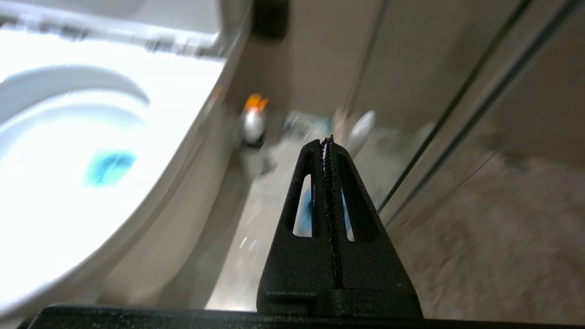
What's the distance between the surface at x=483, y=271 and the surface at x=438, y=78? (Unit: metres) ~0.534 metres
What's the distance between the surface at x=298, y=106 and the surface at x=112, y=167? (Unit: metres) ~0.609 metres
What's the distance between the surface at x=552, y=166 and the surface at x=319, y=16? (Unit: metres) ~0.963 metres
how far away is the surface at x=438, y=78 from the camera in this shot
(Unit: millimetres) Depth: 832 millimetres.
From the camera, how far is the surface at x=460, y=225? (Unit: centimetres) 83.8 centimetres, roughly.
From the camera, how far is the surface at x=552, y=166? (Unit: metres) Estimated at 1.022 metres.
